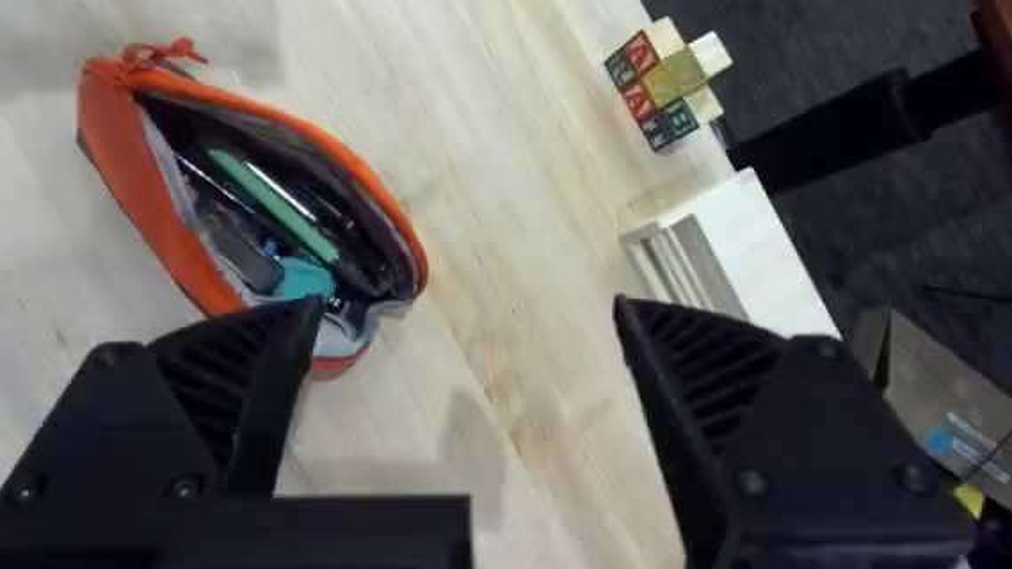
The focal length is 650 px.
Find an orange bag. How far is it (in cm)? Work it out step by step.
Location: (303, 162)
Endpoints: (98, 57), (376, 326)
Span in pixels = √((376 - 98)² + (326 - 57)²) = 387 px
Actual span ≈ 21.3 cm
Depth = focal length · actual span / span in pixels = 650 · 21.3 / 387 = 35.8 cm
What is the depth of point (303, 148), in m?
0.363
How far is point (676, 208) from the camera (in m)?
0.497
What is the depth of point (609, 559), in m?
0.475
